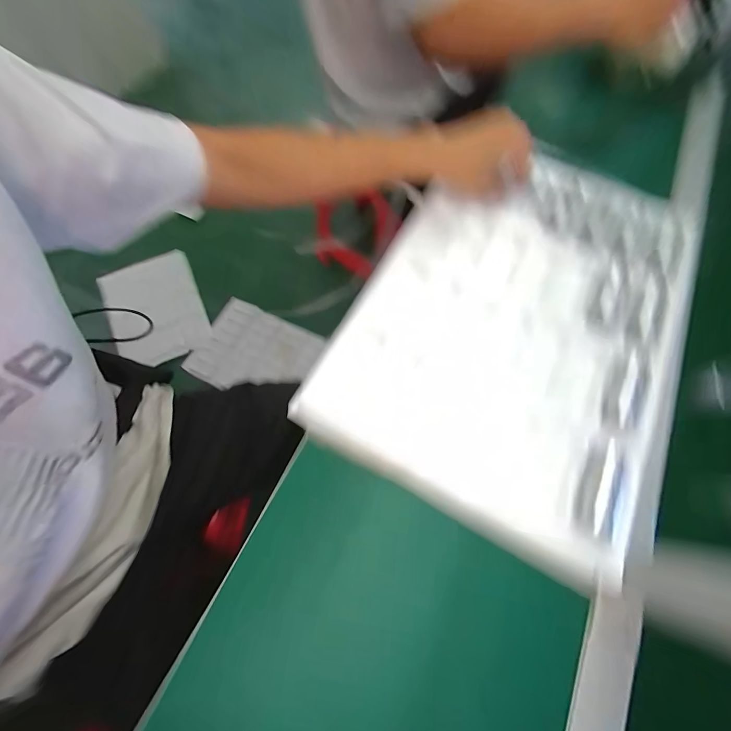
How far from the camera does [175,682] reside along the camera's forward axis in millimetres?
346

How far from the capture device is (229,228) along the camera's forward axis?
4.207 feet

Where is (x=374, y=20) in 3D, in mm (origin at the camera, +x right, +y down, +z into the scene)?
(16, -598, 566)

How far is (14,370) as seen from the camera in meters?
0.222

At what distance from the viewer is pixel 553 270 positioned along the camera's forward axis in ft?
1.290

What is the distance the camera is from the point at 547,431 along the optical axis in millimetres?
337

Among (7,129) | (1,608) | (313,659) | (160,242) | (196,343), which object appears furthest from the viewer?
(160,242)

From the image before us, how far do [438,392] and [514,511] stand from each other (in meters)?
0.135

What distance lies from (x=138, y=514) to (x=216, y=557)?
13.0 cm

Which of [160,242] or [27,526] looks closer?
[27,526]

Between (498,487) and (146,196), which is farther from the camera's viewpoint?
(498,487)

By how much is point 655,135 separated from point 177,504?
0.989m

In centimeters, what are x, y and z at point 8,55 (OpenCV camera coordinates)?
(-20.4, -17.7, 18.6)

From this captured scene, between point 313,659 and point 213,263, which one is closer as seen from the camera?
point 313,659

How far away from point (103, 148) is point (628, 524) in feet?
1.688

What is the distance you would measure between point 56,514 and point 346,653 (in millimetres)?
346

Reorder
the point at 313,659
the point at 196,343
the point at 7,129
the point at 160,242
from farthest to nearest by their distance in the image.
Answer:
the point at 160,242 > the point at 196,343 > the point at 313,659 > the point at 7,129

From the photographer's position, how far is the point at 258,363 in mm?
1134

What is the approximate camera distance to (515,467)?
1.069 ft

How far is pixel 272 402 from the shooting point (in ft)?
1.718

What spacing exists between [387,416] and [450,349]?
0.112 m

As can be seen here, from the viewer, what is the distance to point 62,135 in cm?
20.5

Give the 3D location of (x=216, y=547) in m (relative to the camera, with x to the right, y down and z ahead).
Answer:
(-0.208, 0.255, 0.457)
